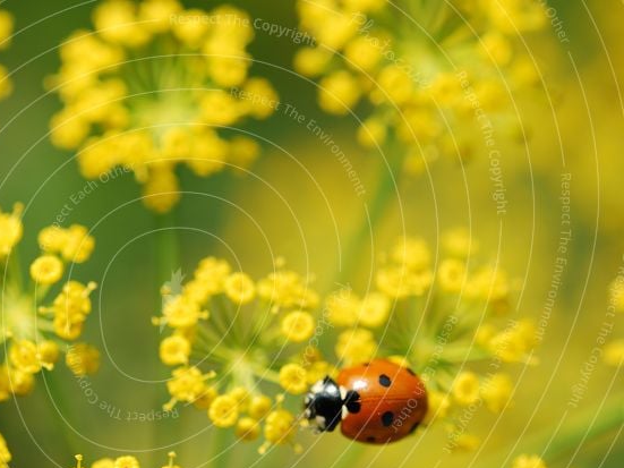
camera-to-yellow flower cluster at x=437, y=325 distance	8.9 cm
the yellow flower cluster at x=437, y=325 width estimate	1.0 cm
